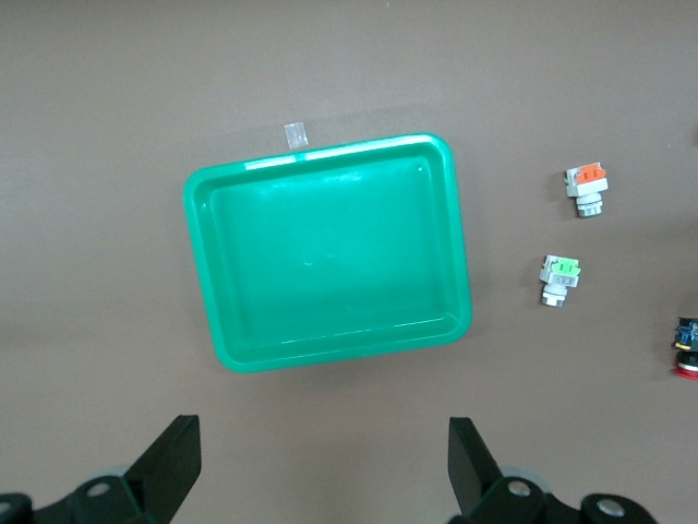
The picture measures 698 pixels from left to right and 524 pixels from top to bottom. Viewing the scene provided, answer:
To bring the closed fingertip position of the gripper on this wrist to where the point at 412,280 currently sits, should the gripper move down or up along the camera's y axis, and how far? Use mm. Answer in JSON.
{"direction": "up", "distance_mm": 45}

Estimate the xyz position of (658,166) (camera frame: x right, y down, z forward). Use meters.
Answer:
(0.389, -0.127, 0.532)

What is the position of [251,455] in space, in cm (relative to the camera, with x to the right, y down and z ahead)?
(-14.7, 27.5, 61.1)

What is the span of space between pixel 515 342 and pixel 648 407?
0.720 ft

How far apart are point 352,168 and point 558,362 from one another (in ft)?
1.271

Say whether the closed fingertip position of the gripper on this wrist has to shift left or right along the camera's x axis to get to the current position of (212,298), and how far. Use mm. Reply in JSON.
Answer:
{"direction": "left", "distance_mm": 166}

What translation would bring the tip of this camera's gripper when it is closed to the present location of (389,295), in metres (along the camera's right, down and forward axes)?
(0.060, -0.024, 0.399)

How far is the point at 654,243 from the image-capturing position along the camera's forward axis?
55.1cm

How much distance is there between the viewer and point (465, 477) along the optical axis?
127 mm

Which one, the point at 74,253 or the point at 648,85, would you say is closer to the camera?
the point at 648,85

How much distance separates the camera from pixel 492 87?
20.35 inches

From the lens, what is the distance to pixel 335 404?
23.48 inches

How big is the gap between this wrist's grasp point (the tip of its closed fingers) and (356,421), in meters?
0.465

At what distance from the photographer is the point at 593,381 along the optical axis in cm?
58.7

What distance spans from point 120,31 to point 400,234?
1.391 feet

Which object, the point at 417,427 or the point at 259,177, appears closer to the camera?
the point at 259,177

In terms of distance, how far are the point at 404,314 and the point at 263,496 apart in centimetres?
34.6

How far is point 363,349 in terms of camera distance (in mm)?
552

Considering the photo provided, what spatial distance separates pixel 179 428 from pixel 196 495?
592 mm

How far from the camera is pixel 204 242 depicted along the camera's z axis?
52.3 cm

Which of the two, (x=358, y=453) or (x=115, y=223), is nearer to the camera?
(x=115, y=223)

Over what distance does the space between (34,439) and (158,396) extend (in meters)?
0.200

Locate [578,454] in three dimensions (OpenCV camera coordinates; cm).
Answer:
(32.7, 27.2, 60.6)

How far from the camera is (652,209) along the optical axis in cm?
54.3

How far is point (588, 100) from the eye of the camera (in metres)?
0.519
